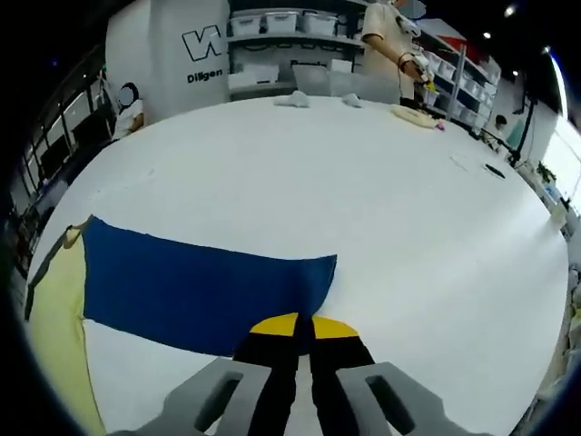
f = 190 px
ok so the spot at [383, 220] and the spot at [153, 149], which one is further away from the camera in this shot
The spot at [153, 149]
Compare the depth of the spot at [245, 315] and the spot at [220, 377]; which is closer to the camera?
The spot at [220, 377]
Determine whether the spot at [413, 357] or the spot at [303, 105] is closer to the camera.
The spot at [413, 357]
